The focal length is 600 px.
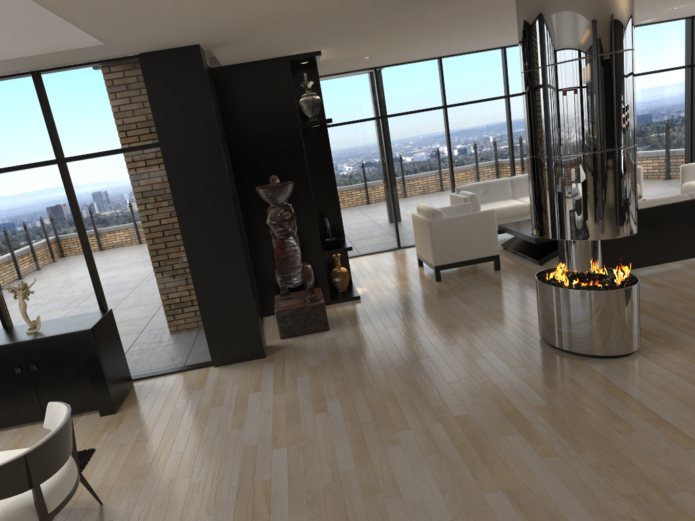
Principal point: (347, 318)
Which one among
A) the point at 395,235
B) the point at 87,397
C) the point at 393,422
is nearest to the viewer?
the point at 393,422

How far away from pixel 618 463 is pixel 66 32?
14.8 ft

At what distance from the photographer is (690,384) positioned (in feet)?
12.6

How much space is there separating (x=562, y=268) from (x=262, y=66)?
12.4ft

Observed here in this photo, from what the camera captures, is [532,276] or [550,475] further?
[532,276]

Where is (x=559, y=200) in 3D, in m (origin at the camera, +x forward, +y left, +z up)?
(4.23, -1.50, 0.83)

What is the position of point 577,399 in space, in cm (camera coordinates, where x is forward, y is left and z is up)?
(387, -149, -53)

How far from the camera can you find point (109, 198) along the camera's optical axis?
5.18 metres

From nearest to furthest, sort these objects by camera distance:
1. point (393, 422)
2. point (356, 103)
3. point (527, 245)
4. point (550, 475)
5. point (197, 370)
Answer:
point (550, 475)
point (393, 422)
point (197, 370)
point (527, 245)
point (356, 103)

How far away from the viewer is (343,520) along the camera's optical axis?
3.05 metres

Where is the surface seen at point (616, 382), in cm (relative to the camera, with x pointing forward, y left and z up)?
(400, -180, -43)

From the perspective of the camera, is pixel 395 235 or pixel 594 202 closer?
pixel 594 202

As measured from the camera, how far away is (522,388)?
13.6 feet

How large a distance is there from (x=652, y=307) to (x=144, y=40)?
4661mm

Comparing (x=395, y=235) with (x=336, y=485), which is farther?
(x=395, y=235)

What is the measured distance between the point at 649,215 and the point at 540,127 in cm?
216

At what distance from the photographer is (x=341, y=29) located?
5.25m

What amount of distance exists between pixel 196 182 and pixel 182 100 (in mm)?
659

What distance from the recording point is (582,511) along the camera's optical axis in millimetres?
2816

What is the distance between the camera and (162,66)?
4849 millimetres

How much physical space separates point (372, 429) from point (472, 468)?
819mm

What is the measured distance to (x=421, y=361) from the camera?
4.92 meters

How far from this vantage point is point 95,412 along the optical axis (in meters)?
4.98
